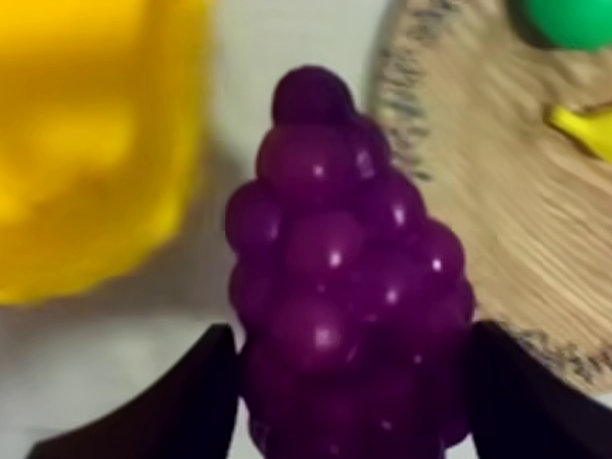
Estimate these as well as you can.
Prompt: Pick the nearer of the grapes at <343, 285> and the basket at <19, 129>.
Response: the grapes

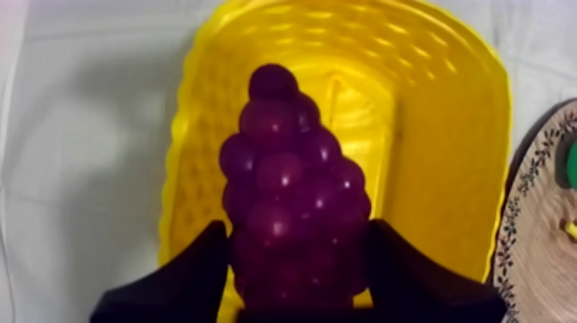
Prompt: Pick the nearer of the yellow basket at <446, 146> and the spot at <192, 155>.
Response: the spot at <192, 155>

